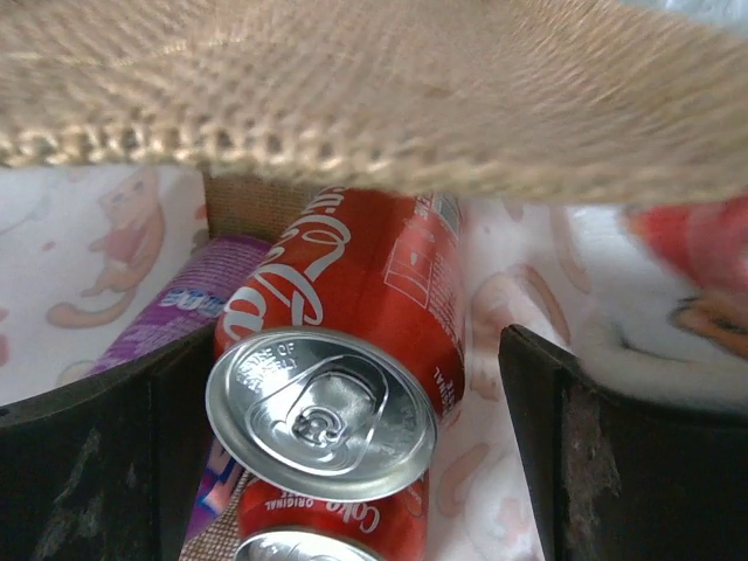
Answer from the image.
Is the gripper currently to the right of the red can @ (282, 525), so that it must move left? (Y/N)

Y.

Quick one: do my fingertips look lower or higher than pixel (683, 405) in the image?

Higher.

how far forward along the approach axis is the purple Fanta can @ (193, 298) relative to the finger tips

8 millimetres.

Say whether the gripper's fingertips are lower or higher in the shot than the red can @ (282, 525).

Higher.

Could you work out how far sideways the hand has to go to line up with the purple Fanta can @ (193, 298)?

Left: 59 millimetres.

